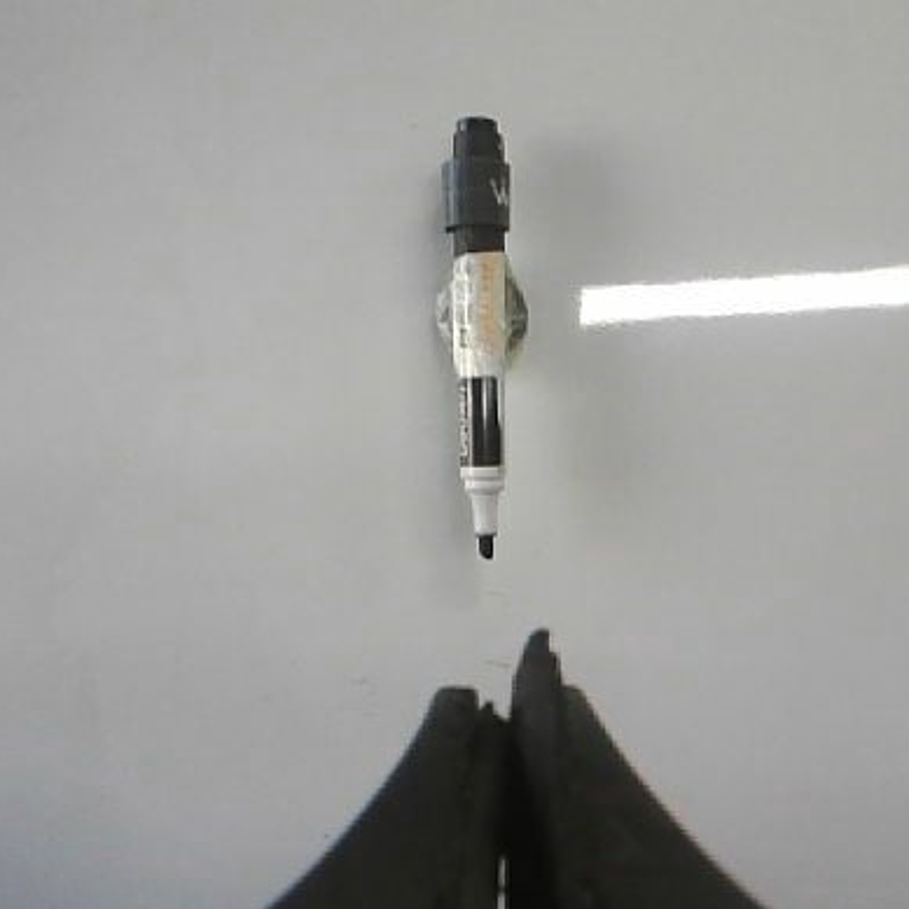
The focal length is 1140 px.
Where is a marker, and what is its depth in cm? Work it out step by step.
Location: (482, 314)
Endpoints: (482, 118), (482, 554)
Apparent span = 554 − 118 = 436 px
True span ≈ 13.4 cm
Depth = focal length × true span / apparent span = 1140 × 13.4 / 436 = 35.0 cm
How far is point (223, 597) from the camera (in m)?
0.388
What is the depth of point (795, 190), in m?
0.372
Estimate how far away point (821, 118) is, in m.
0.369
